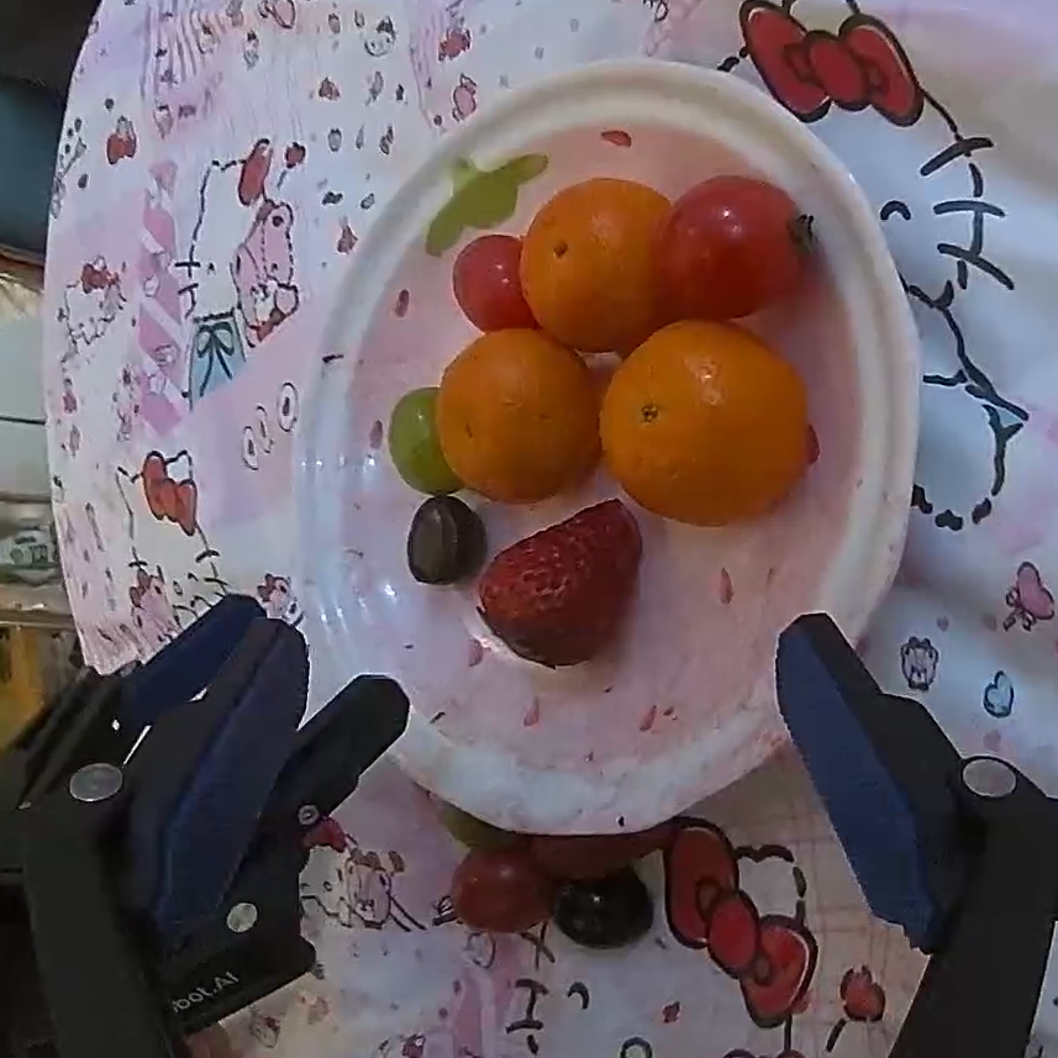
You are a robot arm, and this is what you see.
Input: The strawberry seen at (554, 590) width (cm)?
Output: about 4.0 centimeters
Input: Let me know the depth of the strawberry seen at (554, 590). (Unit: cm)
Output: about 17.4 centimeters
